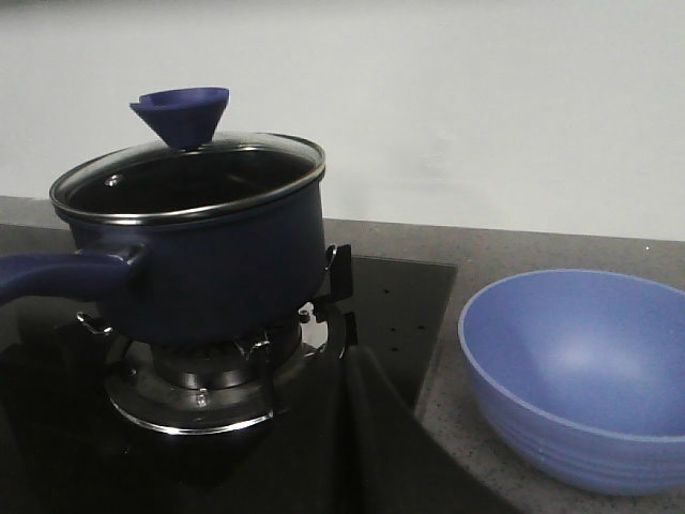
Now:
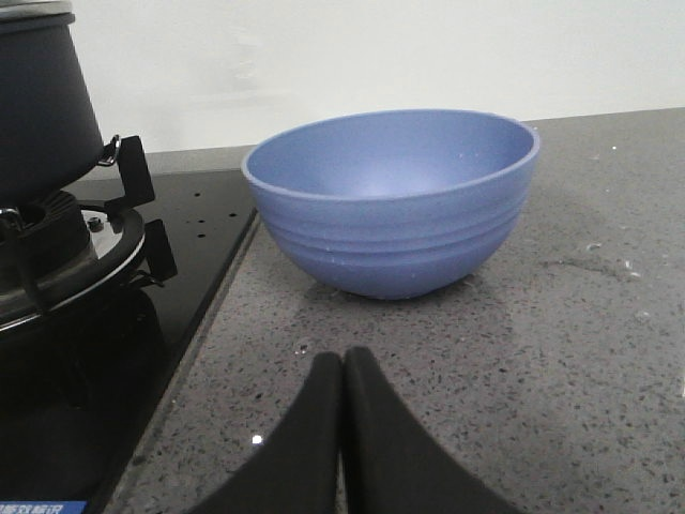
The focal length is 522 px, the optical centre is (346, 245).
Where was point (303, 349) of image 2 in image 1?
out of view
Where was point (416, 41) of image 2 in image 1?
[619, 150]
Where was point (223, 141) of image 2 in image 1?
[404, 219]
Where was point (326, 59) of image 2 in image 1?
[519, 158]
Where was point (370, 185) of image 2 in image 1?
[566, 338]
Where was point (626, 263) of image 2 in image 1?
out of view
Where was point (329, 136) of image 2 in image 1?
[532, 287]
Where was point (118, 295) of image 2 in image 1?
hidden
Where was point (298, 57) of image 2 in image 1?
[490, 154]
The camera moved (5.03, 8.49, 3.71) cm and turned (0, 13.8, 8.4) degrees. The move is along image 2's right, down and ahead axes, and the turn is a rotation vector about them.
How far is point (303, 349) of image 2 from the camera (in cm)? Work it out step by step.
Match in image 1: out of view, so can't triangulate
Estimated depth ≈ 24.5 cm
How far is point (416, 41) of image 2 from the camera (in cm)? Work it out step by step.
Match in image 1: (619, 150)
Lens distortion: small
Corrected for the turn = (619, 150) rotated by (0, -13.8, -8.4) degrees = (460, 131)
Disparity in y = 131 - 41 = 90 px
Pixels from centre = 131 - 245 = -114 px
Depth = (focal length × move down - pixels from centre × move ahead) / disparity = (522 × 8.49 - (-114) × 3.71) / 90 = (4431.78 - (-422.94)) / 90 = 4854.72 / 90 = 53.9 cm
